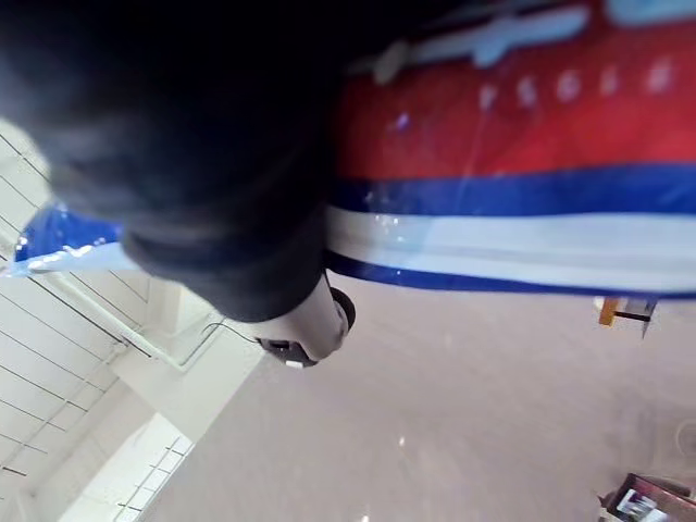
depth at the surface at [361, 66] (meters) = 0.05
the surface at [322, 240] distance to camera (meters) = 0.07
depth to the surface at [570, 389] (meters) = 0.75
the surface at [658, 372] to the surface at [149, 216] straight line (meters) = 0.81
